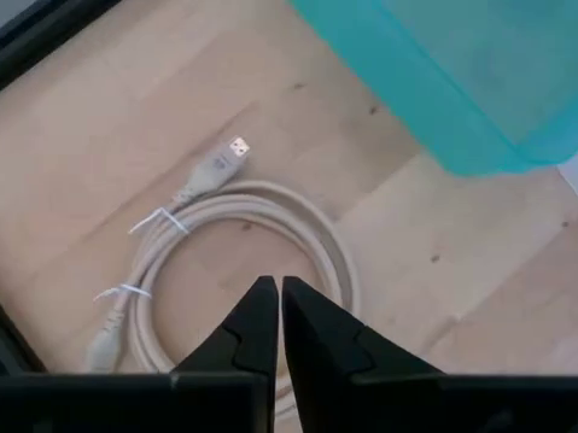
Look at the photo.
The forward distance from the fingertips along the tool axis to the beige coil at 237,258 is 12.2 cm.
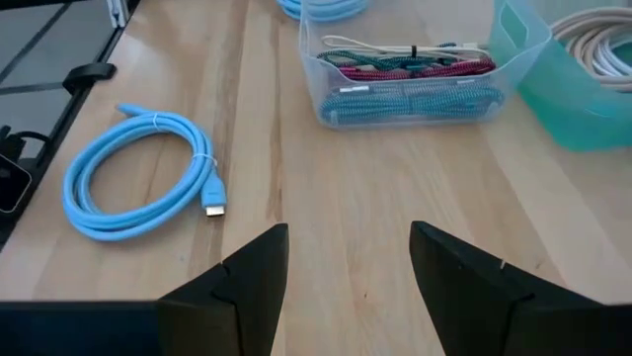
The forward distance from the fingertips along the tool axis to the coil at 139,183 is 17.7 cm.
